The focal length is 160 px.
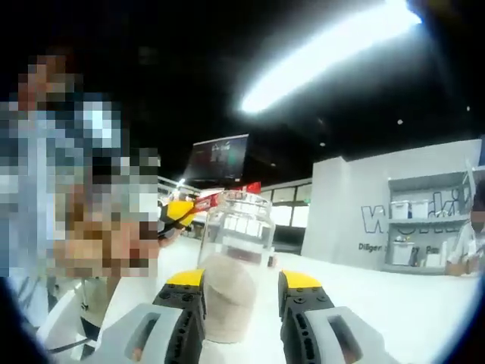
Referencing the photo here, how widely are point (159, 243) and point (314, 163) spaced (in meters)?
3.406

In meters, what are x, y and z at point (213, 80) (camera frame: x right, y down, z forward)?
(-0.417, -1.654, 1.838)

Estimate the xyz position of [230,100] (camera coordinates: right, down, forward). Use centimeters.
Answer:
(-18.5, -149.6, 220.7)

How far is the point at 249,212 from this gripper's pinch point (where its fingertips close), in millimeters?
43

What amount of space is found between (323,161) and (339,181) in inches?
22.63

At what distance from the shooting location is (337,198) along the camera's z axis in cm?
251.3

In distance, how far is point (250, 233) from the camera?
13.5cm

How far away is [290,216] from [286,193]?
0.734 metres

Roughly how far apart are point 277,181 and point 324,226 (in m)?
2.417

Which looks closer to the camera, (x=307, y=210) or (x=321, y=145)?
(x=321, y=145)

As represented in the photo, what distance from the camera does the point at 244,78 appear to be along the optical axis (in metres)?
1.752

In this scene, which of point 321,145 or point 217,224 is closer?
point 217,224

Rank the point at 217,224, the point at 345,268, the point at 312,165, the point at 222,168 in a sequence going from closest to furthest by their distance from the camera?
the point at 217,224
the point at 345,268
the point at 222,168
the point at 312,165

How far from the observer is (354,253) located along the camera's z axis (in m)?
2.090

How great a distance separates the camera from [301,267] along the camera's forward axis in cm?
71.3

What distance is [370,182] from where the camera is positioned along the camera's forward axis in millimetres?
2125

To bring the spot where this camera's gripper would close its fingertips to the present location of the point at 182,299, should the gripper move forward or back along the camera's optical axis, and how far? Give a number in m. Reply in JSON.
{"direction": "back", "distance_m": 0.058}

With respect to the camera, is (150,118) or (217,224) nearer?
(217,224)

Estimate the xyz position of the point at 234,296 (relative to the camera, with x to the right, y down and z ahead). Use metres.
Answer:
(-0.007, 0.089, 0.123)

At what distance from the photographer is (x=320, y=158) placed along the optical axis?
3.027 m

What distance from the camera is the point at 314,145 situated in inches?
108.24

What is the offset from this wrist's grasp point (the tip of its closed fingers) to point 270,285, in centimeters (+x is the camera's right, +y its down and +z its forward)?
(6.2, 18.2, 25.0)

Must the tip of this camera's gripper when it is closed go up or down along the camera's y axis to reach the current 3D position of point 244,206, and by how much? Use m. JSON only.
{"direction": "up", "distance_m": 0.046}

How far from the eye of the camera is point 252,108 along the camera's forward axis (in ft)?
6.635

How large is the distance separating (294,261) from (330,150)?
101.97 inches

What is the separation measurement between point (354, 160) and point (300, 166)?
1.334 m

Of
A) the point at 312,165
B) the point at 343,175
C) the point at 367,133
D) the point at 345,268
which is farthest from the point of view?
the point at 312,165
